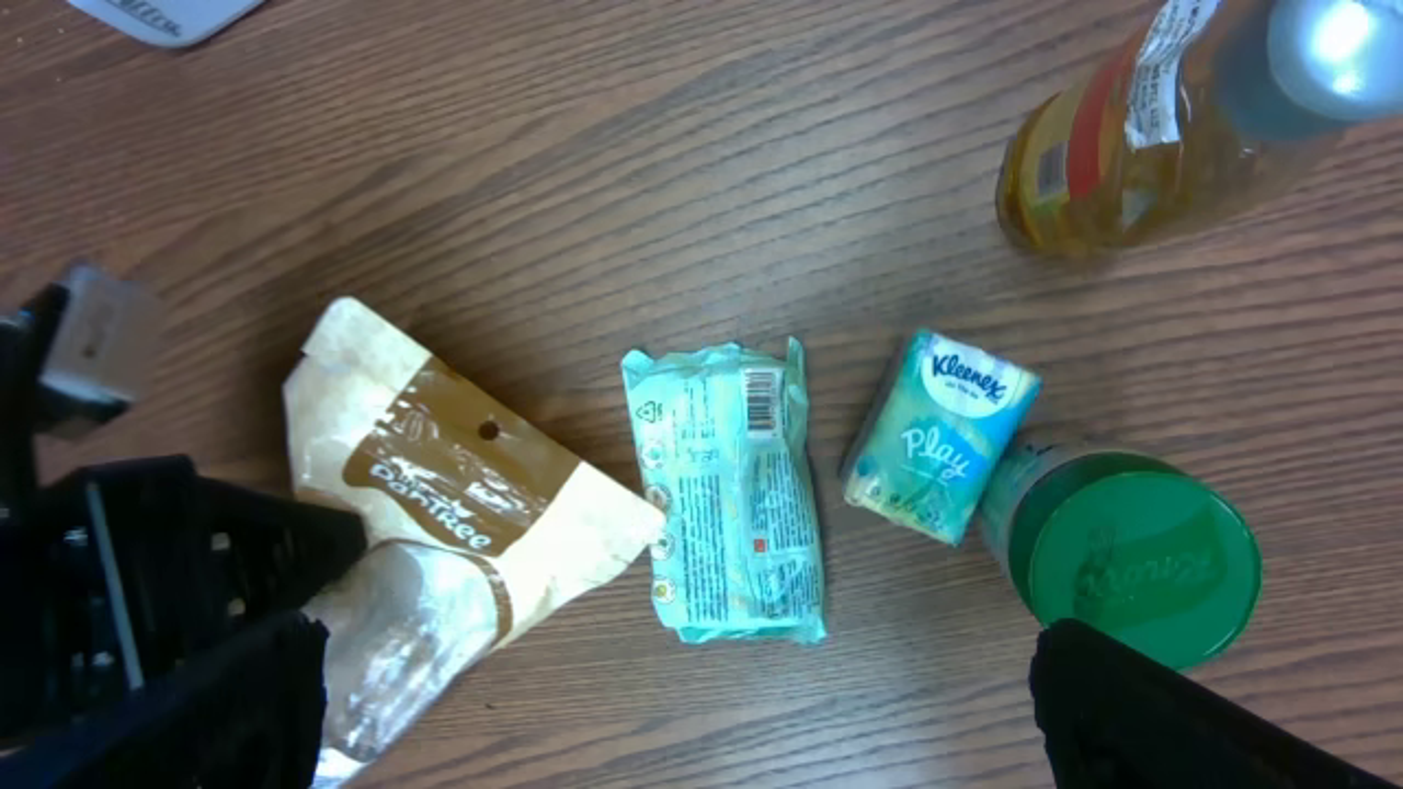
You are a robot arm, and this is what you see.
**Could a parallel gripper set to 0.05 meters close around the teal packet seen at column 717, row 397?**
nope

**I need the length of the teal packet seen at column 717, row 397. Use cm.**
12.2 centimeters

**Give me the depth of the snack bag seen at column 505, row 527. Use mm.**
292 millimeters

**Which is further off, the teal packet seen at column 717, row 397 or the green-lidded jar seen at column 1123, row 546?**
the teal packet

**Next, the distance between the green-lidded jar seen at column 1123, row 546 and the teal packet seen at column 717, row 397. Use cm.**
15.1 centimeters

